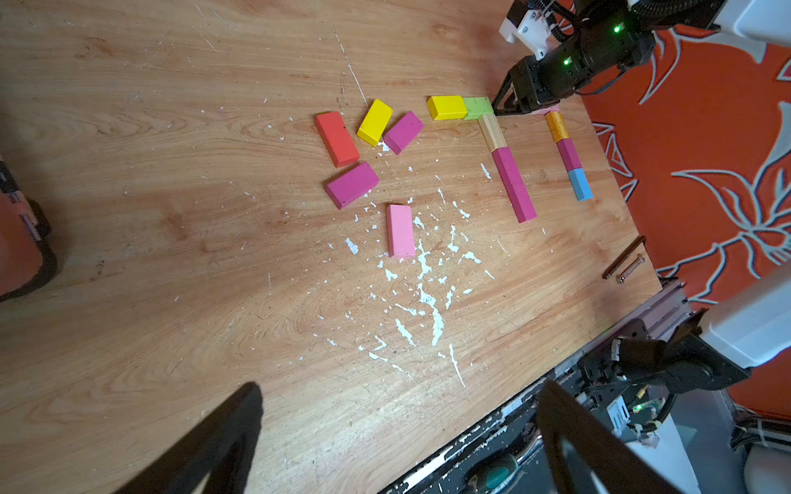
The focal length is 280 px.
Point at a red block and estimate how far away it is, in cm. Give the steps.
Position in the image: (331, 126)
Edges: (325, 113), (349, 164)
Size in pixels = sqrt((349 - 325)^2 + (164 - 113)^2) = 56 px
Actual size: about 6.5 cm
Depth = focal length * actual size / size in pixels = 280 * 6.5 / 56 = 32.5 cm
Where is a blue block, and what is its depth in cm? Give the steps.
Position in the image: (581, 186)
Edges: (574, 169), (586, 199)
Size in pixels = sqrt((586 - 574)^2 + (199 - 169)^2) = 32 px
Actual size: about 5.9 cm
Depth = focal length * actual size / size in pixels = 280 * 5.9 / 32 = 51.6 cm
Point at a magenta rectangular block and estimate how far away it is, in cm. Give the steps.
Position in the image: (358, 180)
Edges: (331, 198), (373, 171)
Size in pixels = sqrt((373 - 331)^2 + (198 - 171)^2) = 50 px
Actual size: about 6.1 cm
Depth = focal length * actual size / size in pixels = 280 * 6.1 / 50 = 34.2 cm
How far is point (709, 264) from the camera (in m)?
0.571
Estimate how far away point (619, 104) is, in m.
0.635
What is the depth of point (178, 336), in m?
0.234
